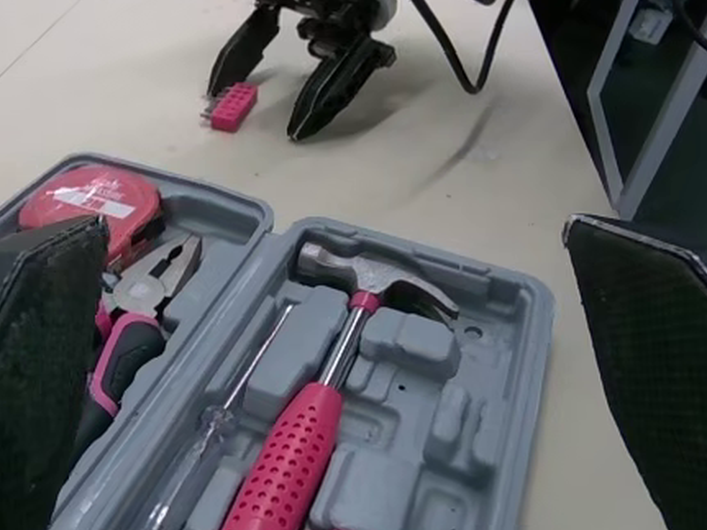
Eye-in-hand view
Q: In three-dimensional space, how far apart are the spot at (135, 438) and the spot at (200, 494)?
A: About 2.8 cm.
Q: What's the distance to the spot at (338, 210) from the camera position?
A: About 34.7 cm.
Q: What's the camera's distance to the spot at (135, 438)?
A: About 20.3 cm.
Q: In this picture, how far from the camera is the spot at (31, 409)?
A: About 6.7 cm.
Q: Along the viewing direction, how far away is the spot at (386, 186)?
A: About 36.7 cm.
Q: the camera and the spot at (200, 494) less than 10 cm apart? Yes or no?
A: No.
